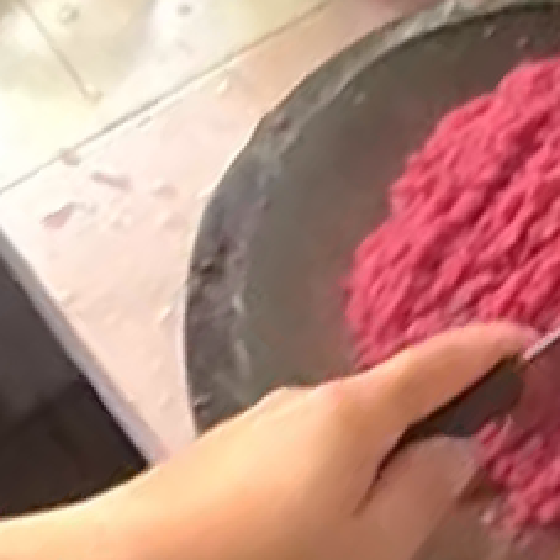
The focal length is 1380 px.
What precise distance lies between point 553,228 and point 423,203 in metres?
0.058

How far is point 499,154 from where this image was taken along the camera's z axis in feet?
2.037

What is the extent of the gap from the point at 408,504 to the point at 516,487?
0.147 meters

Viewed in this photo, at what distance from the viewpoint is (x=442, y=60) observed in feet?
2.175

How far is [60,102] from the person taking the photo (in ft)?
2.663

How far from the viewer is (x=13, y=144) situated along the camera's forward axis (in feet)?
2.610

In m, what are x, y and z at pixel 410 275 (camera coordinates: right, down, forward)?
(0.056, -0.002, 0.595)

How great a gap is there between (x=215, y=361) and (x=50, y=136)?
0.857 ft

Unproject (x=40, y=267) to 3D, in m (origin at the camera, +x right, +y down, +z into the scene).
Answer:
(-0.119, -0.006, 0.685)

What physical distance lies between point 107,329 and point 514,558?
23.0 cm

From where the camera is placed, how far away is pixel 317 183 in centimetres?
62.9

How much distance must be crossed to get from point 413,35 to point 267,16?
4.86 inches

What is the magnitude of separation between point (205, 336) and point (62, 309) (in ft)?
0.349

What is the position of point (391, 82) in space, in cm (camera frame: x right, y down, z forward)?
(5.3, -9.5, 65.8)

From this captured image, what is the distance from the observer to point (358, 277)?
602 mm

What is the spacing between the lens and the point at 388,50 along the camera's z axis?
672 millimetres

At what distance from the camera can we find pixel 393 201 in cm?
62.1

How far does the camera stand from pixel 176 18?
765mm
